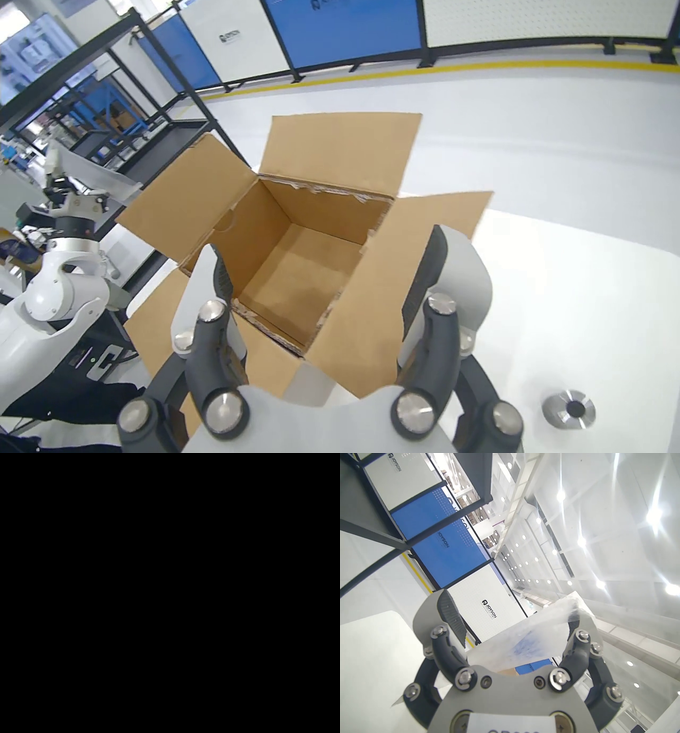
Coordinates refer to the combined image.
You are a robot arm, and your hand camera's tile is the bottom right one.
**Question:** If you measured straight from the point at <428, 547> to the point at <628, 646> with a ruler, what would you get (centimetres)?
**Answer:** 1059.2 centimetres

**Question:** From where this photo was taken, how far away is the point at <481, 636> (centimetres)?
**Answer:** 241.7 centimetres

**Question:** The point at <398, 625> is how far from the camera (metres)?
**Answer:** 0.385 metres

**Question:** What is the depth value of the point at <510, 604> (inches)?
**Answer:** 95.7 inches

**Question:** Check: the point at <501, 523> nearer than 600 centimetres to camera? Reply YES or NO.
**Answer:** NO

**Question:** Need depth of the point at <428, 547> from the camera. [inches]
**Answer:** 80.0 inches

